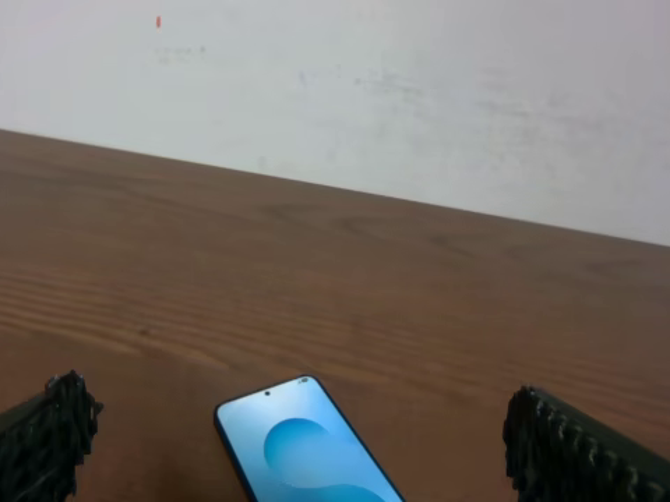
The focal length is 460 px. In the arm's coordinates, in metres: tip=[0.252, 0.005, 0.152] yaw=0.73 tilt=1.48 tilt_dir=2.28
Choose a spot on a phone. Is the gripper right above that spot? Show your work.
Phone: pixel (298, 451)
Going straight down, the gripper lands: below the picture
Gap right in the picture ≈ 0.026 m
Gap up in the picture ≈ 0.100 m
Picture right, in the arm's axes = (cos(yaw), sin(yaw)) = (cos(0.73), sin(0.73)) = (0.745, 0.667)
Picture up, in the arm's axes = (-sin(yaw), cos(yaw)) = (-0.667, 0.745)
Move = gap right × picture right + gap up × picture up = 0.026 × (0.745, 0.667) + 0.100 × (-0.667, 0.745) = (-0.047, 0.092) m
Target = tip + move = (0.252, 0.005) + (-0.047, 0.092) = (0.205, 0.097) m
Distance to move = √((-0.047)² + 0.092²) = 0.103 m
Lined up (within 0.02 m)? 0.103 ≥ 0.02, so no
